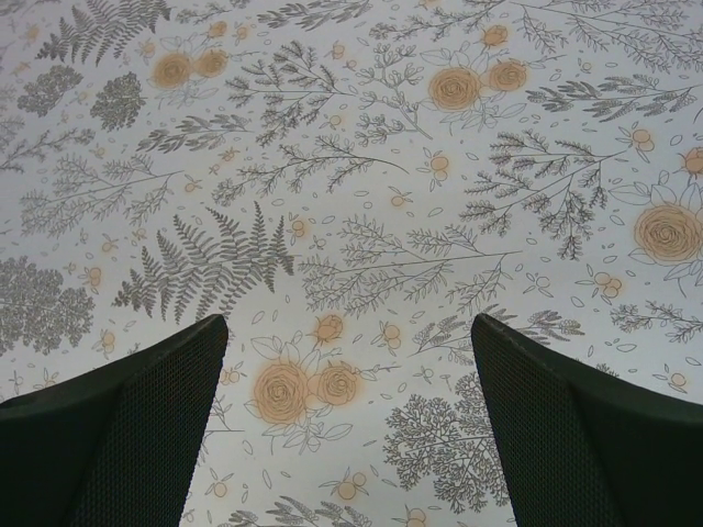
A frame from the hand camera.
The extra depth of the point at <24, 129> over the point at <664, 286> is 6.0 inches.
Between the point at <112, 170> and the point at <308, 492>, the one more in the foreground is the point at <308, 492>.
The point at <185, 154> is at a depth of 14.7 inches.
